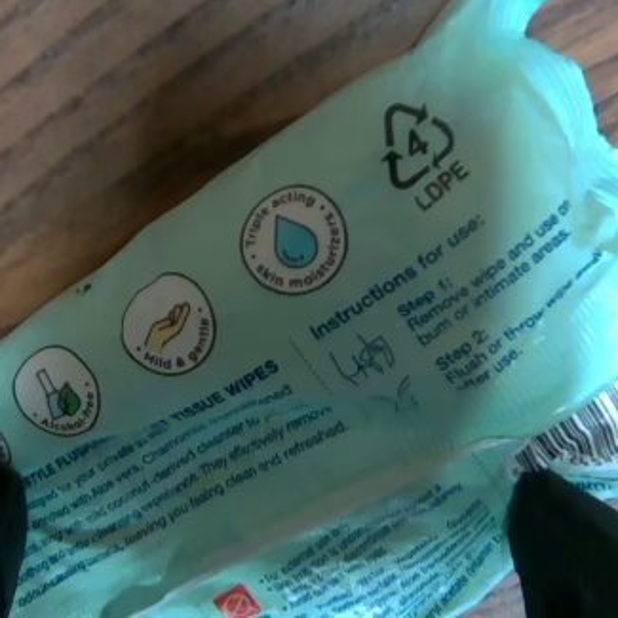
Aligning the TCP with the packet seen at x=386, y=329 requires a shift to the right.
